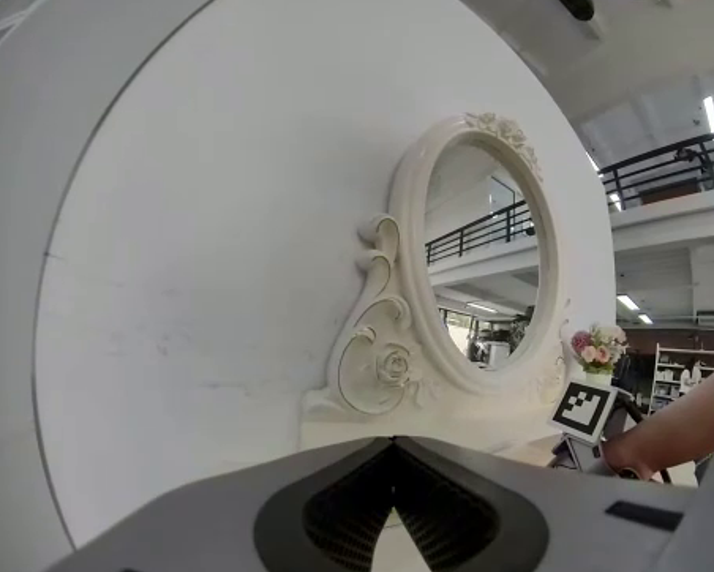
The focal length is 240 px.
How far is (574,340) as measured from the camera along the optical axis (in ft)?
1.669

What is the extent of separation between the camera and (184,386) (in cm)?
29.4

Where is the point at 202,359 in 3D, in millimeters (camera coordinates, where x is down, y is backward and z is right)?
(100, -310, -225)

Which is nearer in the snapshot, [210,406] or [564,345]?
[210,406]

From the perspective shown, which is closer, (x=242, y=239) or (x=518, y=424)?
(x=242, y=239)

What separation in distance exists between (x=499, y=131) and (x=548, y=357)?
615 millimetres

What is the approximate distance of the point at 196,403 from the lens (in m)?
0.295

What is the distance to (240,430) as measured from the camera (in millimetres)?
307

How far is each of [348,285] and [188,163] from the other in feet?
1.082

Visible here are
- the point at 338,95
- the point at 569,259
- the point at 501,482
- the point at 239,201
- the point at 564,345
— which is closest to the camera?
the point at 501,482

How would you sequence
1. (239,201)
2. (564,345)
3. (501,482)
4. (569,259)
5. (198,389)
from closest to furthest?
(501,482) → (198,389) → (239,201) → (564,345) → (569,259)

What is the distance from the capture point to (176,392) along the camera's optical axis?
289 millimetres

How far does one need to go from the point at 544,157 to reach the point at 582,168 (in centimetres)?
47.5

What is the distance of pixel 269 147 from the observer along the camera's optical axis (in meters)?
0.376

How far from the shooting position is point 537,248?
0.590 m

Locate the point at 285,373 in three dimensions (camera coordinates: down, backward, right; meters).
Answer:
(0.130, -0.343, -0.111)

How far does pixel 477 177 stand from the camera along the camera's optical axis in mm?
538

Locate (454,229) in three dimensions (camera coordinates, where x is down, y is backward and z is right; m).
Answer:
(-0.126, -0.486, 0.207)

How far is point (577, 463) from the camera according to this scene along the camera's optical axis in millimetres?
130

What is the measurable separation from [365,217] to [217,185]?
247mm

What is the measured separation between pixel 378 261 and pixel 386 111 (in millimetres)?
348

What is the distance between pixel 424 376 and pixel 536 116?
3.475 feet

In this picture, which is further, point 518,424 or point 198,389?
point 518,424
